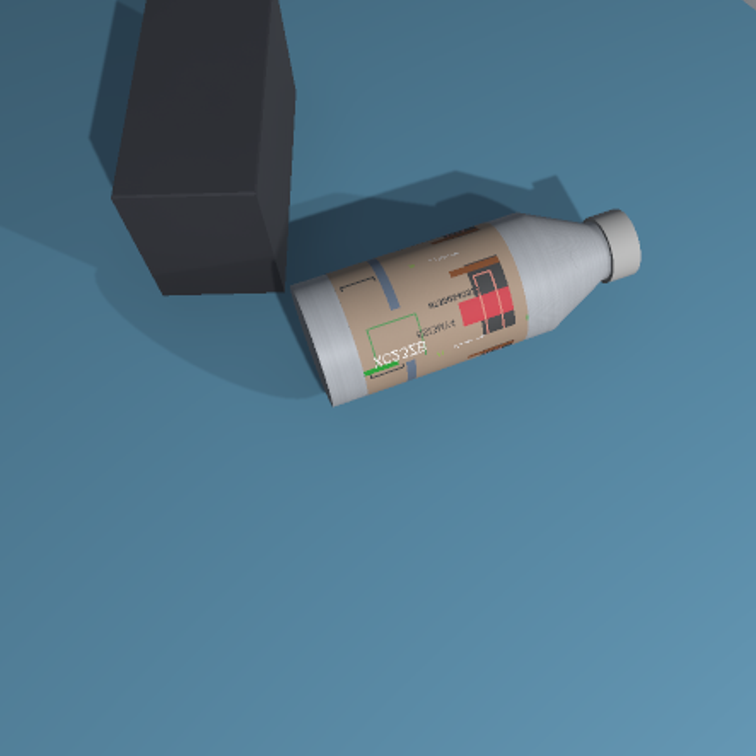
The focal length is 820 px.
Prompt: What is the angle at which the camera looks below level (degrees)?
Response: 62

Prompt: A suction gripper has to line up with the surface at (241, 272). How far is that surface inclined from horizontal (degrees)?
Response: 90

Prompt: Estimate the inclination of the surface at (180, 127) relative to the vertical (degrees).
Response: 90

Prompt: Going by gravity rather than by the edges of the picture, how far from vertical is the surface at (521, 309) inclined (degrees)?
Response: 30

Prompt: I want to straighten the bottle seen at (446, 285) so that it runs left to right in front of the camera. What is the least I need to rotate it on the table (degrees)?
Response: 20

